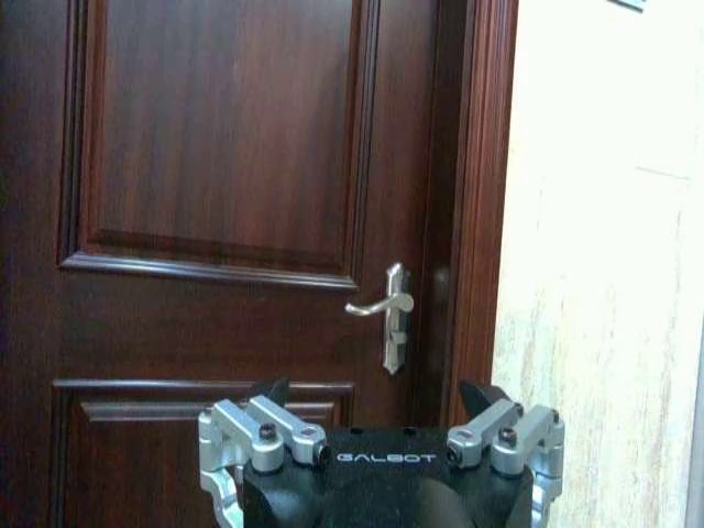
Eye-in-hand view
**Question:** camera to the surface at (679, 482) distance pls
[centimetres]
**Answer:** 70.1cm

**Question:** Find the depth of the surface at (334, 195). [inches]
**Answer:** 23.6in

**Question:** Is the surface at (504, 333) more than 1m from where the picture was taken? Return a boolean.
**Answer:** false

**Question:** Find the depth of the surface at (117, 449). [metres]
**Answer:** 0.526m

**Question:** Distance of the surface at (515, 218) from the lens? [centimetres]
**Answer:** 58.1cm

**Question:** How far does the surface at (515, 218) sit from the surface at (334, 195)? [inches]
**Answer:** 11.7in

